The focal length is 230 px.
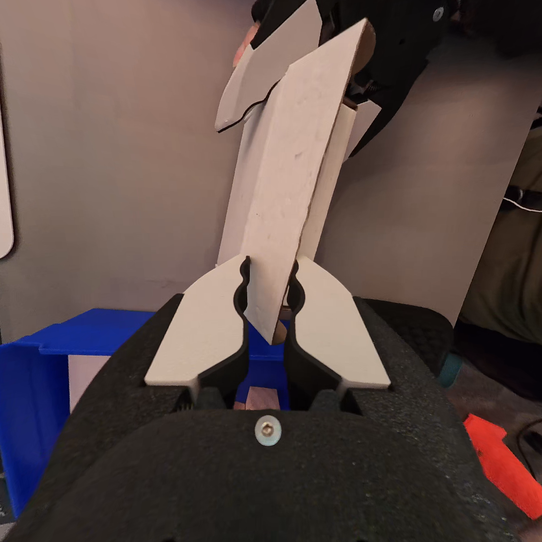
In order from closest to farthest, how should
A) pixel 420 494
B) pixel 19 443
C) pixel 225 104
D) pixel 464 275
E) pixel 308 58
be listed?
pixel 420 494 → pixel 308 58 → pixel 225 104 → pixel 19 443 → pixel 464 275

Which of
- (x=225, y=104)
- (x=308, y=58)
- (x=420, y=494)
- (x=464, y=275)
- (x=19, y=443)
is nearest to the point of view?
(x=420, y=494)

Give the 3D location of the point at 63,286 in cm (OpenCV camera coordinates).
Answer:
(-23.4, 1.7, 25.7)

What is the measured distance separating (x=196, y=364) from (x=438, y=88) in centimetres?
35.7

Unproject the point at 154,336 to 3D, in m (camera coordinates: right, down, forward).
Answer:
(-0.038, 0.022, 0.075)

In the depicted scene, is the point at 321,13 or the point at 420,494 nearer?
the point at 420,494

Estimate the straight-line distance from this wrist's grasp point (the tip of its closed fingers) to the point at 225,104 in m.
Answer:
0.12

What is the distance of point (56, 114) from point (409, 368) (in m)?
0.34

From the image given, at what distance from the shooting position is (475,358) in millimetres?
542

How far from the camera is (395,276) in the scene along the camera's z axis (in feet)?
0.98

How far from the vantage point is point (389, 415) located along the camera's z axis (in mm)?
56

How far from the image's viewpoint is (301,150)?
11.7cm

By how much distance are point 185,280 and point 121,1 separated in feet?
0.86

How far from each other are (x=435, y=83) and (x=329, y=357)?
33.3 cm

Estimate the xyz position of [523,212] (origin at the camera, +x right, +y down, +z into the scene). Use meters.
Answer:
(0.344, -0.080, 0.310)

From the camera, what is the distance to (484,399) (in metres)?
1.37

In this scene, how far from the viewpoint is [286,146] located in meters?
0.13

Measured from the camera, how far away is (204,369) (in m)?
0.07

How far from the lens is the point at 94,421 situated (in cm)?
5.4

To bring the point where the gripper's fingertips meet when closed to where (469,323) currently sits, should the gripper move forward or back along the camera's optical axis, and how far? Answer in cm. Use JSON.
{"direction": "forward", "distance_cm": 31.7}

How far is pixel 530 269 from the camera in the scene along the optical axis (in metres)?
0.31

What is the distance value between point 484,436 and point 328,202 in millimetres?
1947

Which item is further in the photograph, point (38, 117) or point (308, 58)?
point (38, 117)

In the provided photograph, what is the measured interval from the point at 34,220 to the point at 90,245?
2.22 inches

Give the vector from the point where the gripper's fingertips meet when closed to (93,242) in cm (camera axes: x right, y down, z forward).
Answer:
(-19.4, -2.3, 10.5)

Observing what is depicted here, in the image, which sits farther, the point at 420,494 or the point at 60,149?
the point at 60,149

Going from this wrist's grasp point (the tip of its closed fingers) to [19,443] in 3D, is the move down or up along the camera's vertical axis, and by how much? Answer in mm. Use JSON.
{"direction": "down", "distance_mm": 158}
